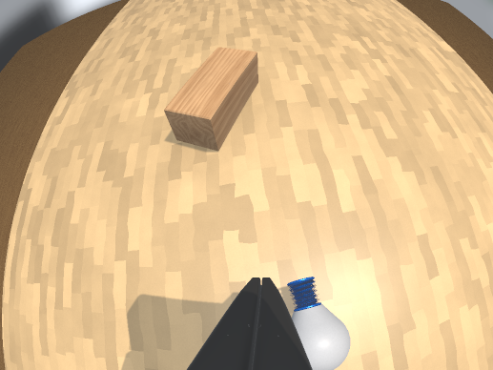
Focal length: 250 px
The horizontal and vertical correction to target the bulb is 1 inch right and 1 inch down.
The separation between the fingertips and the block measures 5 inches.
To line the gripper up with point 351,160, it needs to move 3 inches right.
